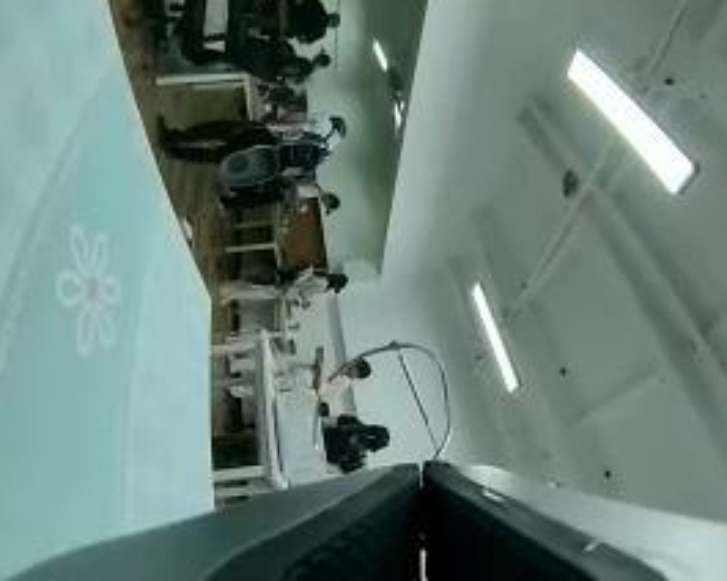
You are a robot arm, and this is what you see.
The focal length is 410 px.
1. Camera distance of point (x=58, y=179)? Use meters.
0.402
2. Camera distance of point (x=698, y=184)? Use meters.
2.336
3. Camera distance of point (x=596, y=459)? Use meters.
3.534
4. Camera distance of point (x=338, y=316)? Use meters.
5.260
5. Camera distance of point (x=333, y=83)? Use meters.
5.581
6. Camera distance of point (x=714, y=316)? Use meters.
2.307
